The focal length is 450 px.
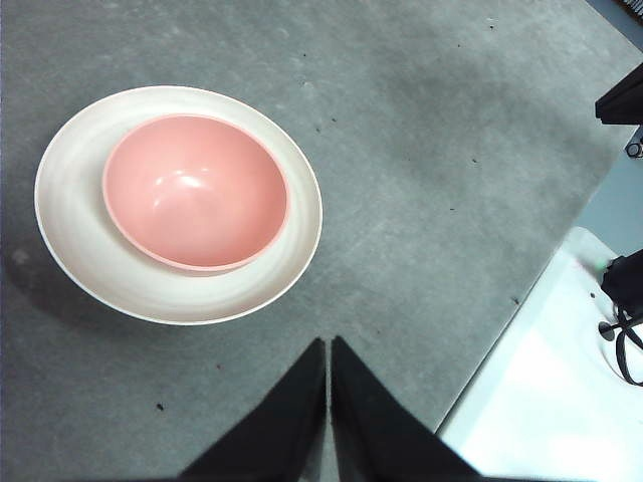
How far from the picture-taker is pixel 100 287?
27.7 centimetres

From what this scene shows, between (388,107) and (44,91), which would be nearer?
(44,91)

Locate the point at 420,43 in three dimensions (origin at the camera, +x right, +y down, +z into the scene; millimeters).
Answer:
(114, -247, 571)

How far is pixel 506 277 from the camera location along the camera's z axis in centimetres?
44.6

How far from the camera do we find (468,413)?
0.365m

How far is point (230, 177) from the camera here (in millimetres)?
374

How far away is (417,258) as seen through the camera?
418 millimetres

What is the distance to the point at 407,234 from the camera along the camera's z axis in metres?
0.427

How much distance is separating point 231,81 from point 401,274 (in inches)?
9.50

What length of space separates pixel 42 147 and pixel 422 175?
0.334 meters

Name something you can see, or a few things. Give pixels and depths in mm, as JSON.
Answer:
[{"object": "grey table", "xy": [453, 181], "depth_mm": 481}]

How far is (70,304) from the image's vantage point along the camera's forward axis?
30.1 cm

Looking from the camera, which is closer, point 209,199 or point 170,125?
point 170,125

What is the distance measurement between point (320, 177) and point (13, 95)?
25.1 centimetres

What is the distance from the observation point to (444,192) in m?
0.469

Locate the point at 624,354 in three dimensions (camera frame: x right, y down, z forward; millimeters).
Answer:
(289, 111, 449)

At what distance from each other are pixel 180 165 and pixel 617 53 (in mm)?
760
